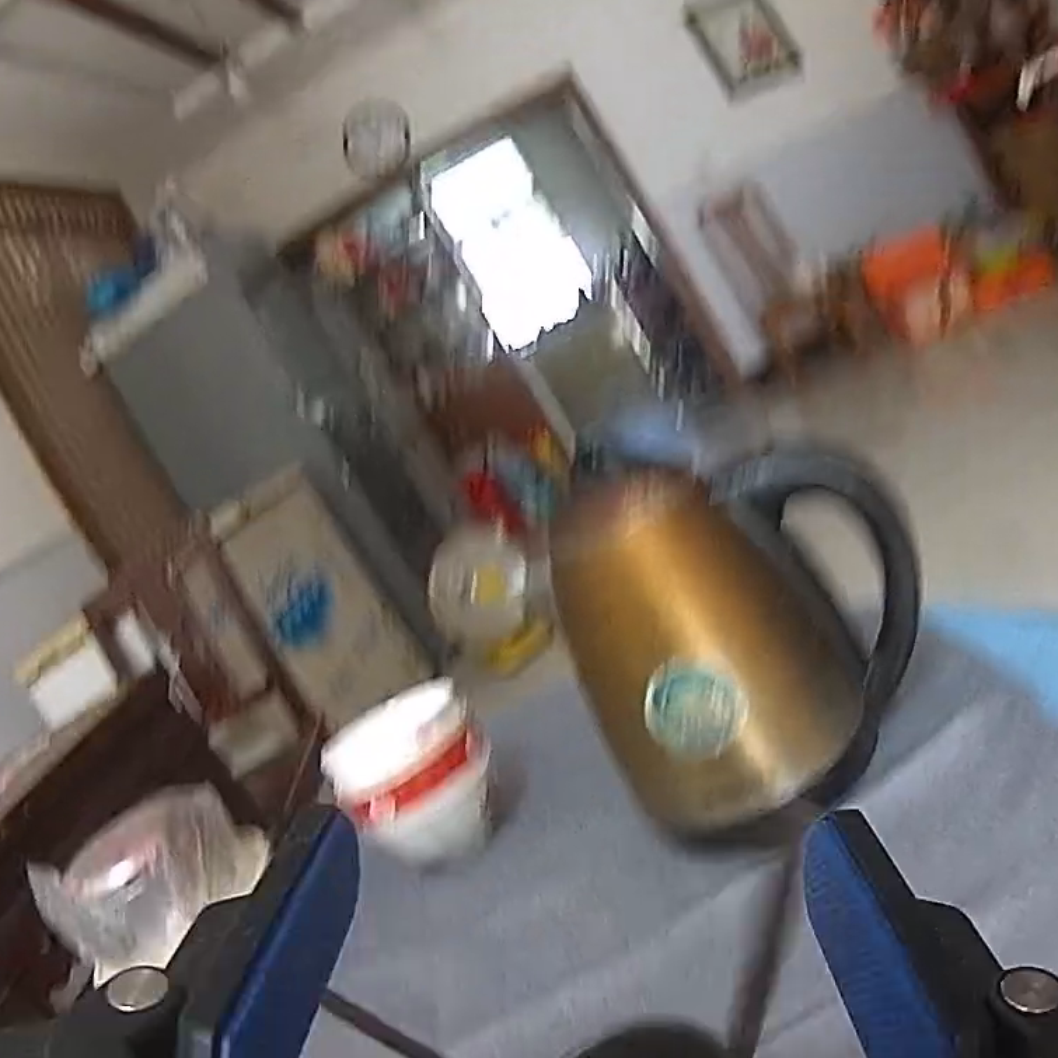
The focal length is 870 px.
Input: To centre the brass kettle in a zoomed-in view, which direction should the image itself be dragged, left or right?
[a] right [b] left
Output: [b]
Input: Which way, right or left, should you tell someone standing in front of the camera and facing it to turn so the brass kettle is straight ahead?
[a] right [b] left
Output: [b]
